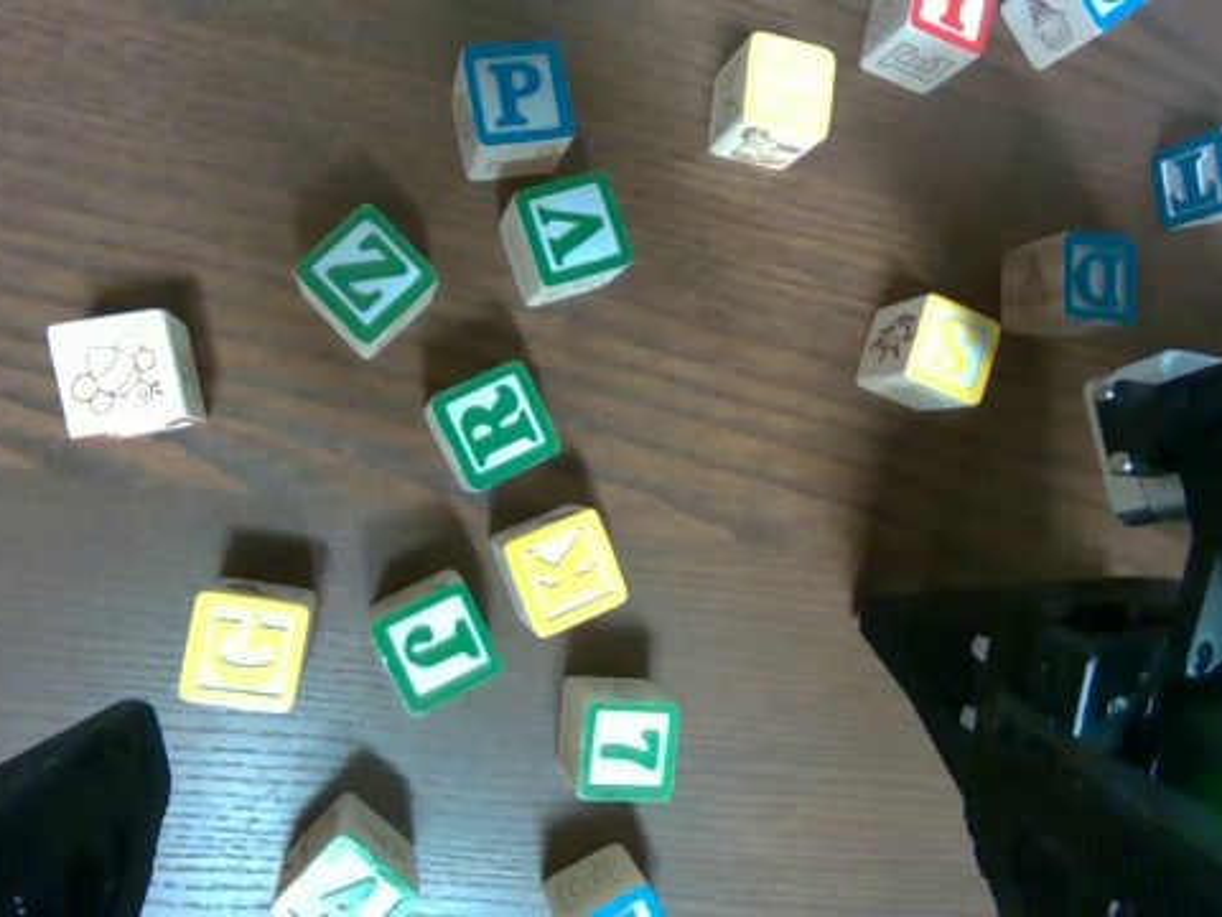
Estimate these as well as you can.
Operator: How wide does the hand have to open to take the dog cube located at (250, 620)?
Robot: In reality, the dog cube located at (250, 620) is 0.030 meters wide.
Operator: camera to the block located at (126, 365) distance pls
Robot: In this image, the depth of the block located at (126, 365) is roughly 0.218 meters.
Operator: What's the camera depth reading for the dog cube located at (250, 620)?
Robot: Seen from the camera, the dog cube located at (250, 620) lies at a depth of 0.224 meters.
